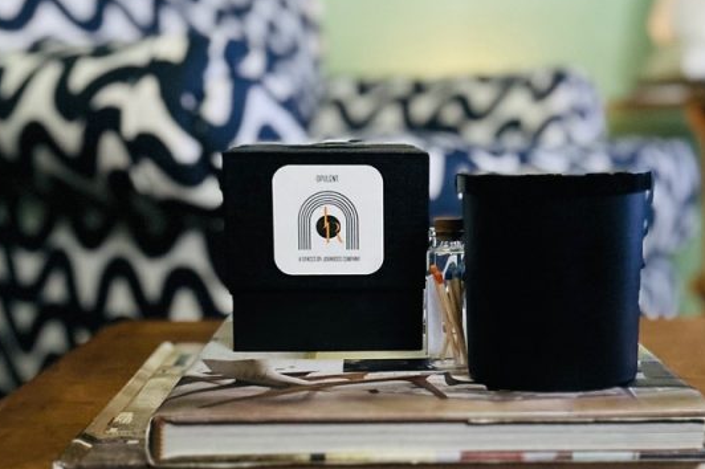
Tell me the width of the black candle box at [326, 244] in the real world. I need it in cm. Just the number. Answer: 10.4
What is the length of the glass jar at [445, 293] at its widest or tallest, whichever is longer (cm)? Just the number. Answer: 7.4
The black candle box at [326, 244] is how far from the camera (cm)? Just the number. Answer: 64.1
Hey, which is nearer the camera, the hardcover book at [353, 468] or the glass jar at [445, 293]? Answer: hardcover book
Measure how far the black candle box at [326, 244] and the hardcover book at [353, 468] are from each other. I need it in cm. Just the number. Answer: 12.9
